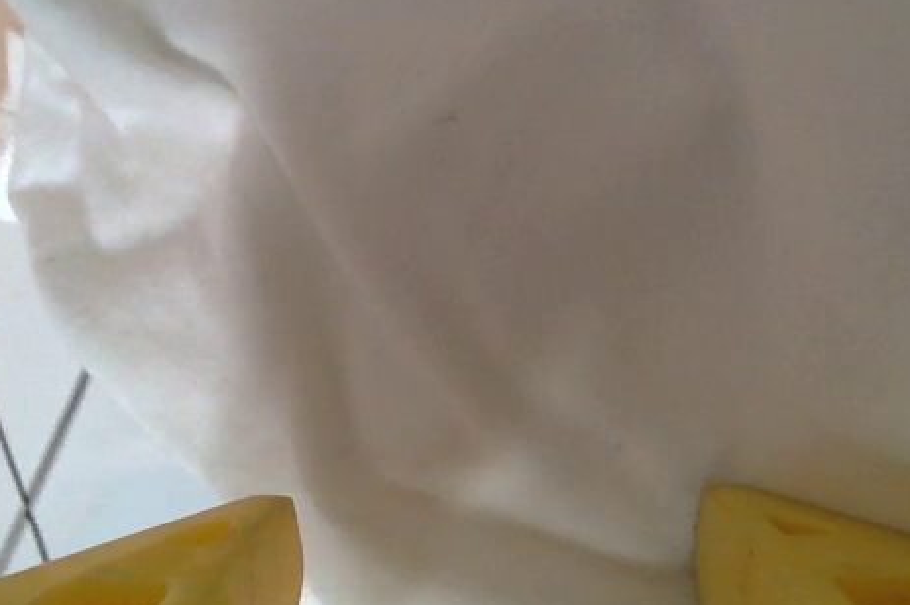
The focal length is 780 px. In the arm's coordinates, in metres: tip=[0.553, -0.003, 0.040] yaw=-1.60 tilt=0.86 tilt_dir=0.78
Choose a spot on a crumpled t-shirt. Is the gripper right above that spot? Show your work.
Crumpled t-shirt: pixel (541, 162)
Where the gripper would land: (591, 501)
Error right in the image ≈ -0.005 m
Error up in the image ≈ 0.049 m
Image right, in the arm's axes = (cos(yaw), sin(yaw)) = (cos(-1.60), sin(-1.60)) = (-0.029, -1.000)
Image up, in the arm's axes = (-sin(yaw), cos(yaw)) = (1.000, -0.029)
Move = error right · image right + error up · image up = -0.005 · (-0.029, -1.000) + 0.049 · (1.000, -0.029) = (0.049, 0.004) m
New position = tip + move = (0.553, -0.003) + (0.049, 0.004) = (0.602, 0.001) m
Distance to move = √(0.049² + 0.004²) = 0.049 m
Lined up (within 0.02 m)? 0.049 ≥ 0.02, so no
